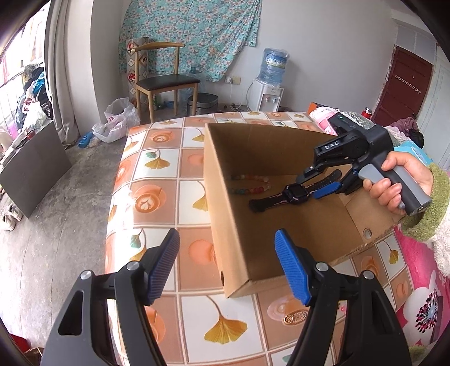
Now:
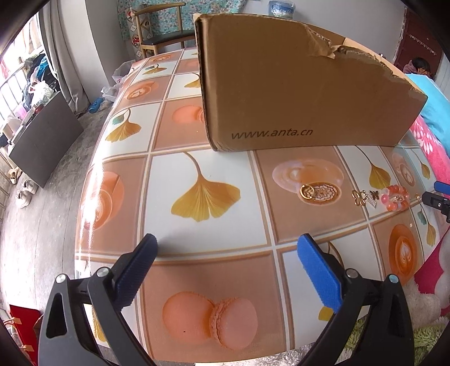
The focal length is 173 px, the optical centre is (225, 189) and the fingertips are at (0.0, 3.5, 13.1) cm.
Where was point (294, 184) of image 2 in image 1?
[281, 315]
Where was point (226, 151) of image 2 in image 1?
[237, 297]
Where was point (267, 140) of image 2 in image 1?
[265, 283]
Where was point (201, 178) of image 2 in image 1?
[221, 317]
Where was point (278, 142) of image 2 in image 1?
[272, 284]
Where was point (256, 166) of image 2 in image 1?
[257, 306]
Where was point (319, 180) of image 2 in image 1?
[297, 309]
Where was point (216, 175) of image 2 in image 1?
[231, 314]
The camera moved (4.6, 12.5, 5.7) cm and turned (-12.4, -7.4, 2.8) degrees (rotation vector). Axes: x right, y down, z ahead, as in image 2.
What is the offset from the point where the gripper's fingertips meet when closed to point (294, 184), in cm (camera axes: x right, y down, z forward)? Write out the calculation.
Same point in image 1: (281, 315)
Lens distortion: too large to triangulate
Estimated depth ≈ 13.7 cm
Right of the camera ≈ 5.8 cm
Down from the camera ≈ -0.4 cm
Offset = (right, down, depth) − fingertips = (5.8, -0.4, 13.7) − (0.0, 3.5, 13.1) = (5.8, -3.9, 0.6) cm
Between the fingers? no
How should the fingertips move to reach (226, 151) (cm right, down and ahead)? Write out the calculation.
Same point in image 1: (237, 297)
Lens distortion: too large to triangulate
Estimated depth ≈ 15.5 cm
Right of the camera = (x − centre x) × depth ÷ focal length = (226 − 225) × 15.5 ÷ 173 = 0.1 cm
Down from the camera = (y − centre y) × depth ÷ focal length = (151 − 189) × 15.5 ÷ 173 = -3.4 cm
Offset = (right, down, depth) − fingertips = (0.1, -3.4, 15.5) − (0.0, 3.5, 13.1) = (0.1, -6.9, 2.4) cm
Between the fingers? no
